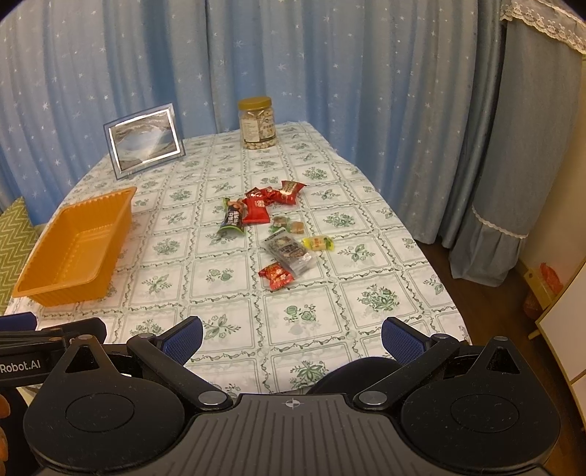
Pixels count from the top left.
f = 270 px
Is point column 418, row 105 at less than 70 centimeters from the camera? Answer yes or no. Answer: no
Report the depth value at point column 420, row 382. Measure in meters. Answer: 0.061 meters
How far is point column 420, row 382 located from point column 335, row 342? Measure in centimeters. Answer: 24.5 centimeters
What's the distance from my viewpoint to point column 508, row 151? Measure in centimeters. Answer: 83.4 centimeters
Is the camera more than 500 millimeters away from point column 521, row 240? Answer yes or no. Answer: yes
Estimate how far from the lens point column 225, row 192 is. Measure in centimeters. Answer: 56.1 centimeters
